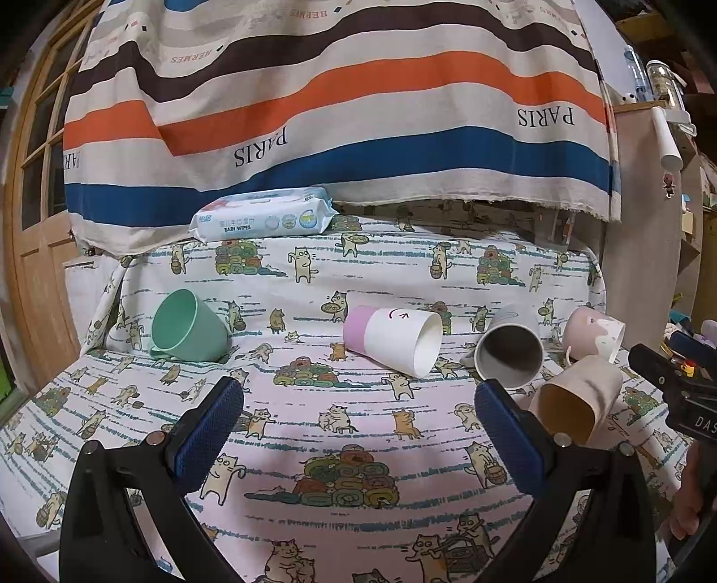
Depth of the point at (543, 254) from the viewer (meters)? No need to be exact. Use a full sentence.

The point at (543, 254) sits 0.40 meters from the camera.

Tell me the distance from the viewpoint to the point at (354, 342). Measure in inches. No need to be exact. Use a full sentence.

From the lens, the point at (354, 342) is about 13 inches away.

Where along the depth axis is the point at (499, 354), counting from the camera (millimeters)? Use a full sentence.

The depth of the point at (499, 354) is 335 millimeters.

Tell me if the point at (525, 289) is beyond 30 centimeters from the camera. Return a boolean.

true

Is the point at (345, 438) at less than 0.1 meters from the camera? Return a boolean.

false

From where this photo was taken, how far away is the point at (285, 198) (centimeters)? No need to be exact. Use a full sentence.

The camera sees the point at (285, 198) at a depth of 36 centimeters.

